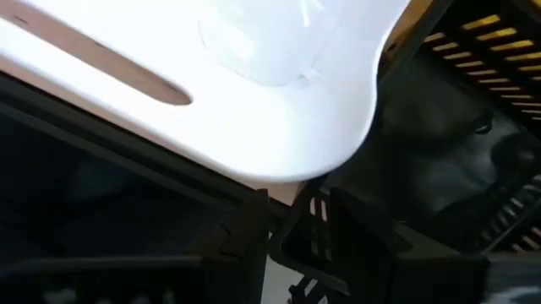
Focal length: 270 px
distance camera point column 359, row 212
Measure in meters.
0.081 m
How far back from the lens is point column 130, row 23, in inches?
5.2 in
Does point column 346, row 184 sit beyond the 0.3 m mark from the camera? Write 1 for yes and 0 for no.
0
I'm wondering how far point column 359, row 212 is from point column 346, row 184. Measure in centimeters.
13.1 cm
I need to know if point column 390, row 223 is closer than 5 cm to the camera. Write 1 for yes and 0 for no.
0
